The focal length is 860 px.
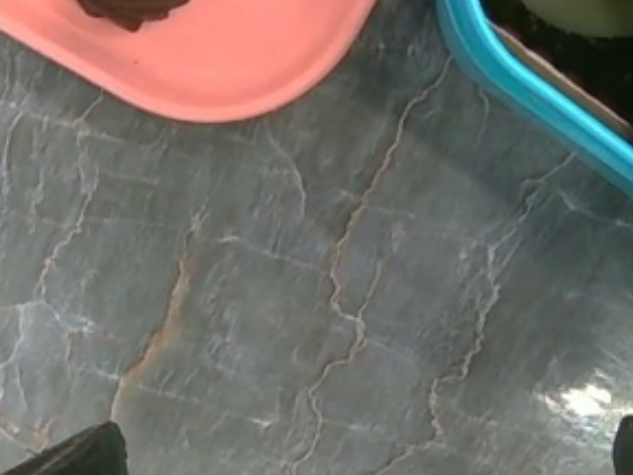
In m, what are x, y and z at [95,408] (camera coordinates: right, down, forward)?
(-0.052, 0.041, 0.204)

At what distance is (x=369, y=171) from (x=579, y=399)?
0.231ft

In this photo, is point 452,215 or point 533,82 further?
point 452,215

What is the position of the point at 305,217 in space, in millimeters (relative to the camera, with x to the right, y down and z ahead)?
(-2, -4, 190)

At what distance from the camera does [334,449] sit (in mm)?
199

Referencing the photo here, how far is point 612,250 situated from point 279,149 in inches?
2.96

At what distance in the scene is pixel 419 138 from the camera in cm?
18.4

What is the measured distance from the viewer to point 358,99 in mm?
184

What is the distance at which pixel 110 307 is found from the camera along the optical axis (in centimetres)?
19.9

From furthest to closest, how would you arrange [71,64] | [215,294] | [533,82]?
[215,294] → [71,64] → [533,82]

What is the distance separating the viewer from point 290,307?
0.194 meters

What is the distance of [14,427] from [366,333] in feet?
0.290

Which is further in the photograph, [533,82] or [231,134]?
[231,134]

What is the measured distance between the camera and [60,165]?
19.5 centimetres

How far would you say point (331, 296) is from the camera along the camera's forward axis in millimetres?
193

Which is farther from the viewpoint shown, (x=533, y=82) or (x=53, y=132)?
(x=53, y=132)

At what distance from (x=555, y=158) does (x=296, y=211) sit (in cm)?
5.7

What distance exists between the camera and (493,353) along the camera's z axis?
19.1cm

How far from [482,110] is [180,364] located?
8.9 centimetres

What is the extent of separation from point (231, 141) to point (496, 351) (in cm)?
7.4

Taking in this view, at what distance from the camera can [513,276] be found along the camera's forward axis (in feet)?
0.614

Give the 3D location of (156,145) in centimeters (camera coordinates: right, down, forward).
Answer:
(-3.4, -1.9, 19.1)

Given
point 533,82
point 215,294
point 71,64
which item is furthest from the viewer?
point 215,294
